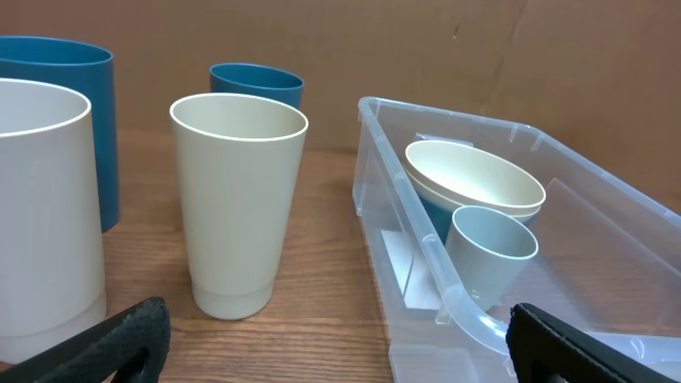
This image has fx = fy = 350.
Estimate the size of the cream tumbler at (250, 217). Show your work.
Actual span ≈ 17.7 cm
Opposite edges: (236, 94), (261, 307)
Span in pixels = √((261 − 236)² + (307 − 94)²) = 214 px
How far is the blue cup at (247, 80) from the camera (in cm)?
32.7
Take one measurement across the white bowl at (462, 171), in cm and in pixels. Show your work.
Actual span ≈ 16.2 cm
Opposite edges: (406, 155), (543, 201)
Span in pixels = √((543 − 406)² + (201 − 155)²) = 145 px
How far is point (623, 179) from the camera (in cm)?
75.1
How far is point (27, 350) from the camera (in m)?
0.21
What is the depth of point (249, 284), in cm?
26.8
